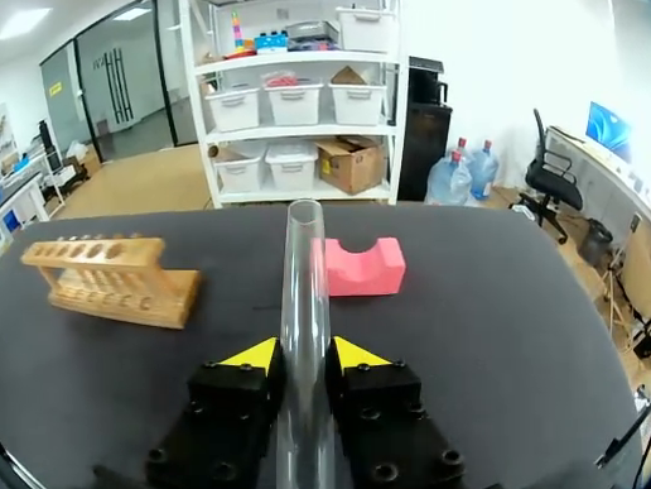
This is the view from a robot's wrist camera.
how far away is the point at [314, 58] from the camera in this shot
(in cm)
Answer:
I'd estimate 109.4 cm.
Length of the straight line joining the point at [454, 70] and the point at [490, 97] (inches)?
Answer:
Close to 15.2 in.
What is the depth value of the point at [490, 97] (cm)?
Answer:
Its depth is about 156.9 cm.
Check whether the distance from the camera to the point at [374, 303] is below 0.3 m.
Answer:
yep
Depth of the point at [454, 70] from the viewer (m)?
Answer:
Looks like 1.468 m.
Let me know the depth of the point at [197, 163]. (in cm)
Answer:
247.1 cm from the camera.
